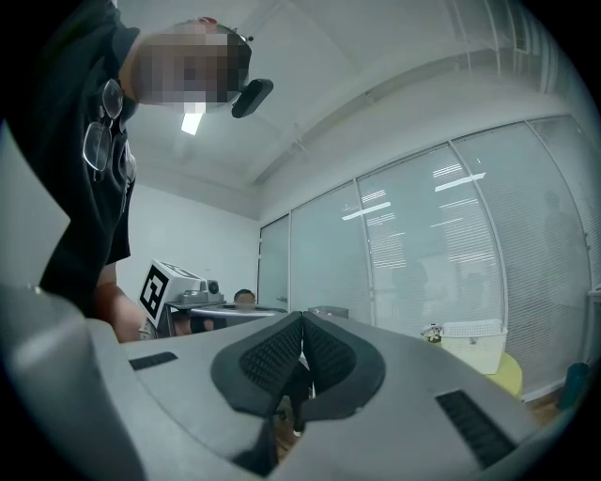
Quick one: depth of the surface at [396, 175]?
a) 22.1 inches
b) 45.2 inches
b)
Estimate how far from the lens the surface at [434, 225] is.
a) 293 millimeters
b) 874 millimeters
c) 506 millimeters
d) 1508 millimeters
b)
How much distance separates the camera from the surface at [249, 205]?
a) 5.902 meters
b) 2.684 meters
b)
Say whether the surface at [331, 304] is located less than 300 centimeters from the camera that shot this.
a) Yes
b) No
a)
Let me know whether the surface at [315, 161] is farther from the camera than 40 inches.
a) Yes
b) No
a)
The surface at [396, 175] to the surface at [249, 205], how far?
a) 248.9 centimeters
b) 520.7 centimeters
a)
